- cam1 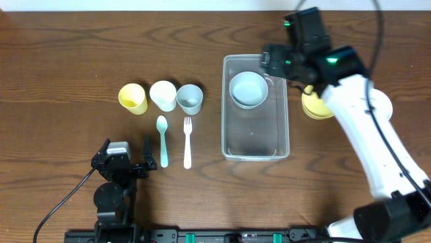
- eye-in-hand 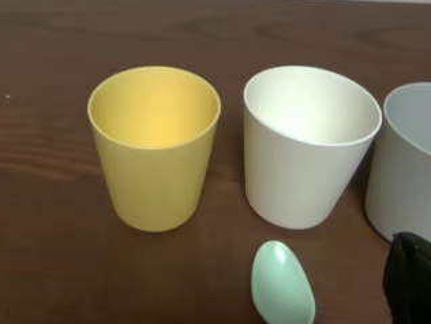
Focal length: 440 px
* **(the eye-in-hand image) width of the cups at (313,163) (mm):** 69
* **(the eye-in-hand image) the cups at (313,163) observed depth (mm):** 233
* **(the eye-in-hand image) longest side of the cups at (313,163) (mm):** 99
